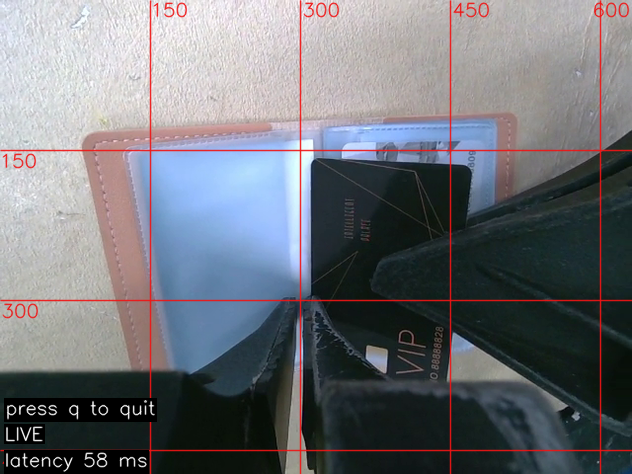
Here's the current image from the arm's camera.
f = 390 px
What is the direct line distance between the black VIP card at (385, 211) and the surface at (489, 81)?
7.5 centimetres.
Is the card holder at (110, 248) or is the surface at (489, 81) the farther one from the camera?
The surface at (489, 81).
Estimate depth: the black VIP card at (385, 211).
13.2 centimetres.
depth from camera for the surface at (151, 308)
13.8 centimetres.
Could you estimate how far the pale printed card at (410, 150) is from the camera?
14.5 centimetres.
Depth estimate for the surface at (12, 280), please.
12.5 centimetres.
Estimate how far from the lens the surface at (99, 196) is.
12.6 centimetres.
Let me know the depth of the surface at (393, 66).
14.2 centimetres.
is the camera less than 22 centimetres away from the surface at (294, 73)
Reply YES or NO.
YES.
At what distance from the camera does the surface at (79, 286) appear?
13.1 centimetres.
